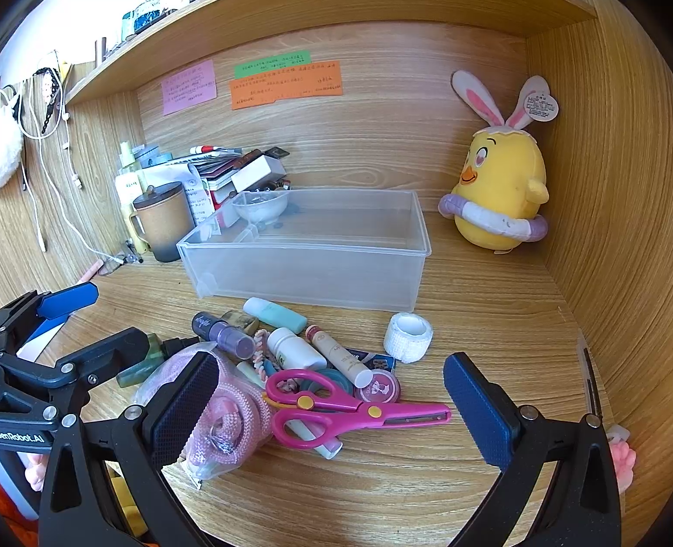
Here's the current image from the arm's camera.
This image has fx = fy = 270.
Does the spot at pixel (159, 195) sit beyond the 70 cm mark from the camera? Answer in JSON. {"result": false}
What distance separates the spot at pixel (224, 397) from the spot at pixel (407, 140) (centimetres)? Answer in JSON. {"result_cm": 43.2}
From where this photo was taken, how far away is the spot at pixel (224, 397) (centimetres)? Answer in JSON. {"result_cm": 15.2}
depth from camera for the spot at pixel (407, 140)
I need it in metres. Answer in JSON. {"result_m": 0.396}
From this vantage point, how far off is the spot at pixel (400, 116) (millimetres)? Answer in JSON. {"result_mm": 374}
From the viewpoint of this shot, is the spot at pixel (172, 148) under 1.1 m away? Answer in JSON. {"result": true}
